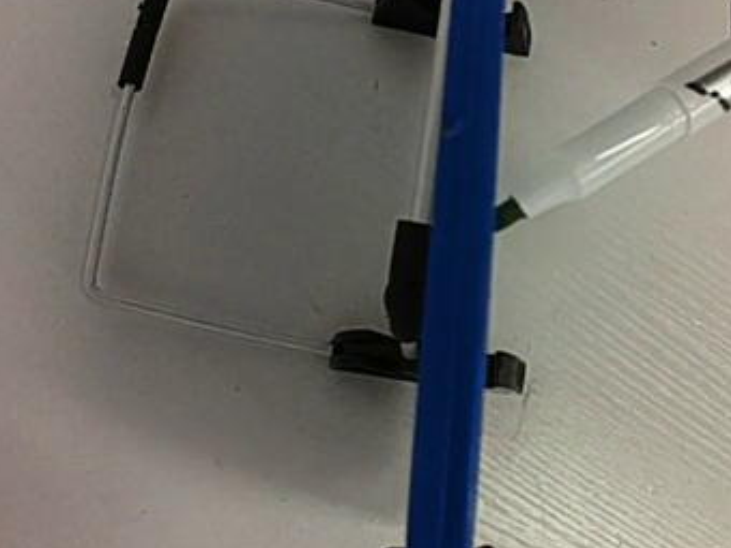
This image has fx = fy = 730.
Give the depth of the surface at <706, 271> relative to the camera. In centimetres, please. 31.2 cm
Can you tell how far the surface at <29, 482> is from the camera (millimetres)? 256 mm
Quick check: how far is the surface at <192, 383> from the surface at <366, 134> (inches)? 5.0 in
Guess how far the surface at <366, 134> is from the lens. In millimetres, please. 309 mm
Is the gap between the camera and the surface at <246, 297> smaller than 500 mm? yes
